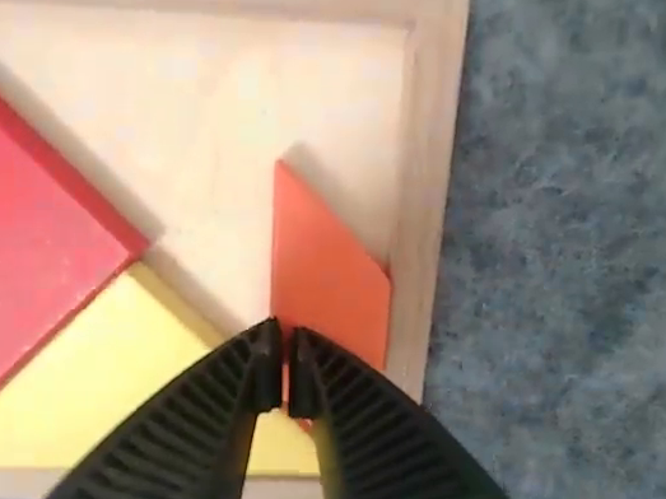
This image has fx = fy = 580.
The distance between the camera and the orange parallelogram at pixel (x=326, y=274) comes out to 12.4 cm.
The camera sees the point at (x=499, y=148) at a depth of 12.3 cm.
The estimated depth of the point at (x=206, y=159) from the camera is 12.0 cm.
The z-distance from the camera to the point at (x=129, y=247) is 11.8 cm.
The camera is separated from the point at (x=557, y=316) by 13.4 cm.
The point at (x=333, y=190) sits 12.3 cm from the camera.
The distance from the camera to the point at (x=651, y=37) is 11.7 cm.
